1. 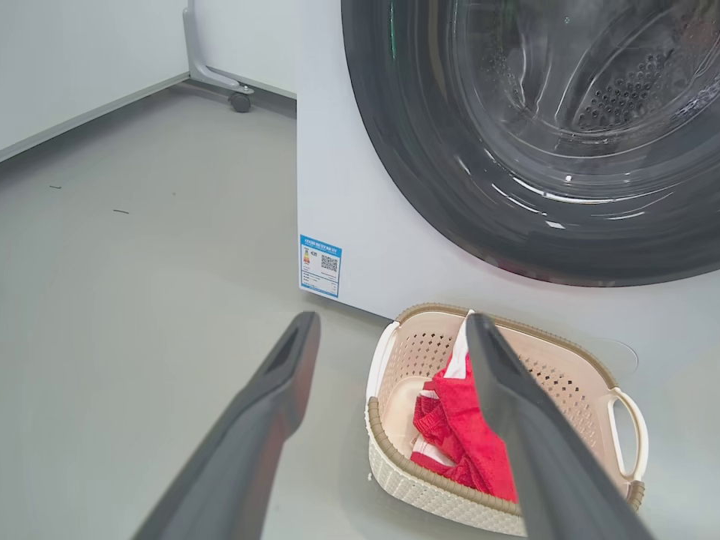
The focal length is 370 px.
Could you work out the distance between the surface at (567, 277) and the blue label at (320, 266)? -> 33.2 centimeters
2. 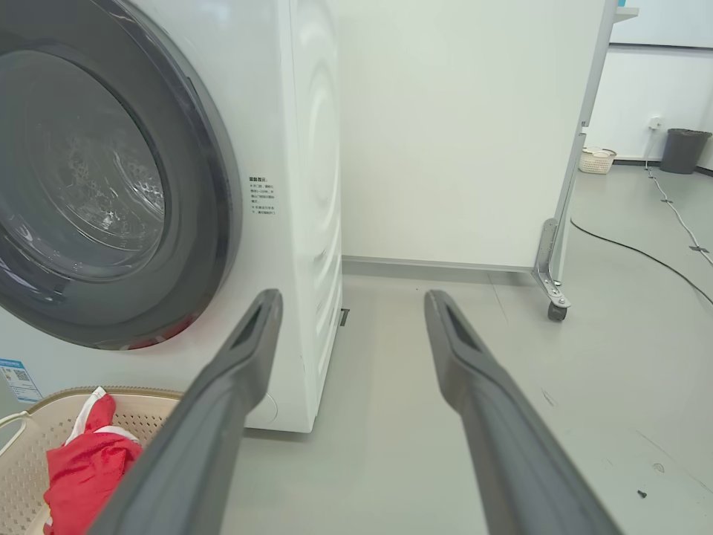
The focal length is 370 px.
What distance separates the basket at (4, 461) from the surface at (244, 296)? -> 40.1 centimeters
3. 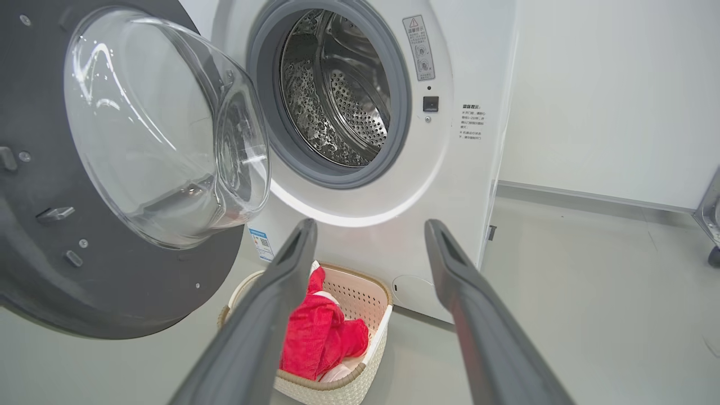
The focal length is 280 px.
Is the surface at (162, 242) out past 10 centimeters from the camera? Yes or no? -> Yes
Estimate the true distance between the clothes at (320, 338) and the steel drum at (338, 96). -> 64.3 centimeters
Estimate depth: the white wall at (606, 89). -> 64.7 centimeters
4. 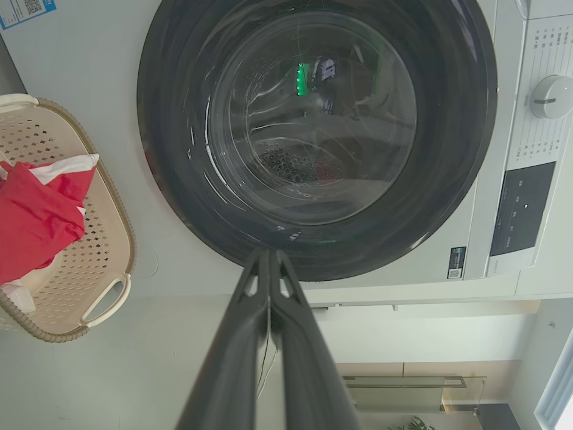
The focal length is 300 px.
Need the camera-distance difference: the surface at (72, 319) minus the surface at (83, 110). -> -5.6 centimeters
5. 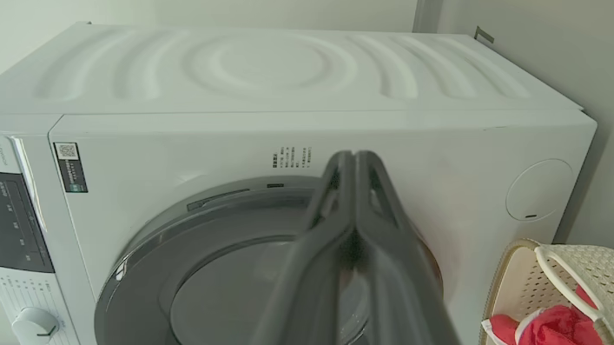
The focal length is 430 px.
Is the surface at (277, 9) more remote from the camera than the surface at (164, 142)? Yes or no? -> Yes
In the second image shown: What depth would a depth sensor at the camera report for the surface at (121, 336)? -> 48.0 centimeters
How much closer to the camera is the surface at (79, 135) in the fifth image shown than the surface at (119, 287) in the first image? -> 21.2 centimeters
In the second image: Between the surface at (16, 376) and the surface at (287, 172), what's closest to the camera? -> The surface at (287, 172)
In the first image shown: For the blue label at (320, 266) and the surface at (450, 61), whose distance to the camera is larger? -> The blue label at (320, 266)
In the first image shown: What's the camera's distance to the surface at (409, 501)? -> 39.1 centimeters
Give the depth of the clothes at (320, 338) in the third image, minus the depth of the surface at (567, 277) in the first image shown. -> 10.4 centimeters
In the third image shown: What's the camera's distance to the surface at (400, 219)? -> 49.3 centimeters
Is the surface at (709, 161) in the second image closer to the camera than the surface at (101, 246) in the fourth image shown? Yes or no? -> No
